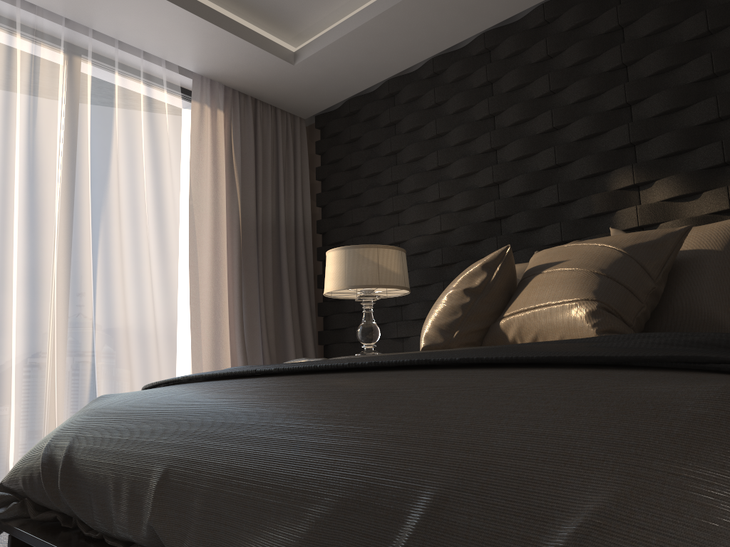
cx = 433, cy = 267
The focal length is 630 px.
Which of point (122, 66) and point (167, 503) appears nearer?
point (167, 503)

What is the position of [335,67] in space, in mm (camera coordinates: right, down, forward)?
(-619, -1260, 3949)

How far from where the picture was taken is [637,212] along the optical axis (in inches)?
113

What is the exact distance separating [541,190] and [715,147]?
88 cm

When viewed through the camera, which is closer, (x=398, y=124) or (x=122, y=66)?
(x=122, y=66)

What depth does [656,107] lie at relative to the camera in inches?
112

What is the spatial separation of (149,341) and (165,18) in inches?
68.8

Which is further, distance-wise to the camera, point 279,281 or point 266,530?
point 279,281

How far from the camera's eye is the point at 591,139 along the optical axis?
3.10 m

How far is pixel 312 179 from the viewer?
475 centimetres

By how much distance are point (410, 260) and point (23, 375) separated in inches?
82.2

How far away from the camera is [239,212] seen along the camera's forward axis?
4008 mm

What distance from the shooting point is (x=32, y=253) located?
10.0ft

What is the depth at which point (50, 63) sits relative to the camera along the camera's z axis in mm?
3209

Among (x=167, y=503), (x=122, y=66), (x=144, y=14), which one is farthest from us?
(x=122, y=66)

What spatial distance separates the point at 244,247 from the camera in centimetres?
409

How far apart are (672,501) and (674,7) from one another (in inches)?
111

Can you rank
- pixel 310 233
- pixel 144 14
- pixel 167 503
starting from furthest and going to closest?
pixel 310 233 > pixel 144 14 > pixel 167 503

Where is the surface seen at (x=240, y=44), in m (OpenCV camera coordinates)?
(-1.12, -1.29, 3.63)

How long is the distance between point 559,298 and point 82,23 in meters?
3.02

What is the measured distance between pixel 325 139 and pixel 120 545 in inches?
144

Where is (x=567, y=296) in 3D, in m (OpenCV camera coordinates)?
(0.40, 0.09, 1.88)

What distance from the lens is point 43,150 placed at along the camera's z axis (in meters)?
3.11
